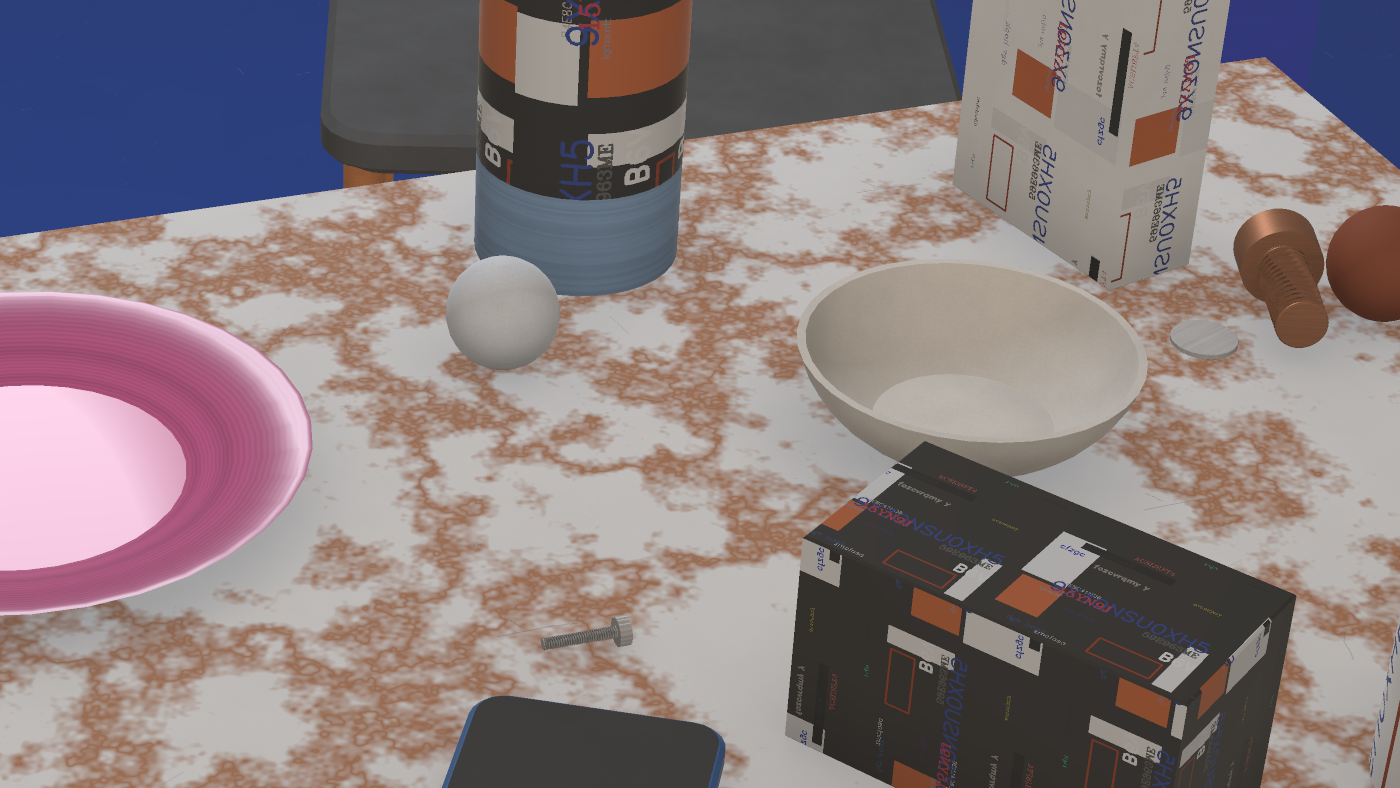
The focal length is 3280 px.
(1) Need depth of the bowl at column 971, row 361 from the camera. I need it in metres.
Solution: 1.160 meters
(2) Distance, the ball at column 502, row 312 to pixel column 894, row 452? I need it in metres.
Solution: 0.146 meters
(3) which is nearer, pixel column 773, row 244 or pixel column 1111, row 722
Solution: pixel column 1111, row 722
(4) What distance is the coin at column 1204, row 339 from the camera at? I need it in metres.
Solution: 1.192 meters
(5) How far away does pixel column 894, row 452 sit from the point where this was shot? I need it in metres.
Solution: 1.085 meters
